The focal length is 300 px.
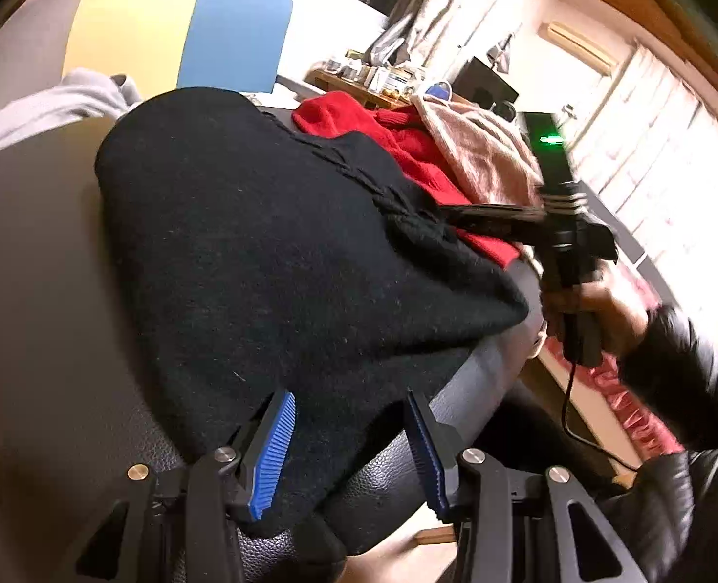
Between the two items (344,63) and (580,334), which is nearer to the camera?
(580,334)

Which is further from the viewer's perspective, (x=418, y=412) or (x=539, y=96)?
(x=539, y=96)

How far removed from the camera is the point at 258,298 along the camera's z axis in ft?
0.457

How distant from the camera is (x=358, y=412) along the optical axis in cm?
13.4

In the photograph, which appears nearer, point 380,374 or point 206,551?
point 206,551

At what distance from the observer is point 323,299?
0.151 metres

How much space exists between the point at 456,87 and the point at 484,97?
1.023 ft

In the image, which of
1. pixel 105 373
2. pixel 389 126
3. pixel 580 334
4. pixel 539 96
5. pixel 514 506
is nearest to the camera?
pixel 514 506

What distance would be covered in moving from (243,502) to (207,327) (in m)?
0.084

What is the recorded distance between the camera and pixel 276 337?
13.6 centimetres

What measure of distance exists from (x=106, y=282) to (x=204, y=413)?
0.321ft

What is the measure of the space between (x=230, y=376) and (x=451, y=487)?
99 millimetres

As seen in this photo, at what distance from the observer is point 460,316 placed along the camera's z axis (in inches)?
6.90

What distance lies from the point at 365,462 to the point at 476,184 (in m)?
0.425

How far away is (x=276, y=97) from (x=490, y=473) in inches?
41.87

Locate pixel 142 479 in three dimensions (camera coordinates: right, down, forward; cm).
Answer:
(-5.9, 5.0, 5.4)

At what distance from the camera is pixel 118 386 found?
0.098m

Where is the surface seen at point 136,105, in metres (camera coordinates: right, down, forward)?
(-0.591, -0.528, 0.533)

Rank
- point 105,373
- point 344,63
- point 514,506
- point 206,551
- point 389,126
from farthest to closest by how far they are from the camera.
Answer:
point 344,63 > point 389,126 > point 105,373 > point 514,506 > point 206,551

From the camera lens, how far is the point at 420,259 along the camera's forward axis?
0.619 ft

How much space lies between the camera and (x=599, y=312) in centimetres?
18.2

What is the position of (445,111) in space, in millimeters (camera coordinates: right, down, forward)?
(158, -331, 466)

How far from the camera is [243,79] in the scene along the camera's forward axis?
812mm
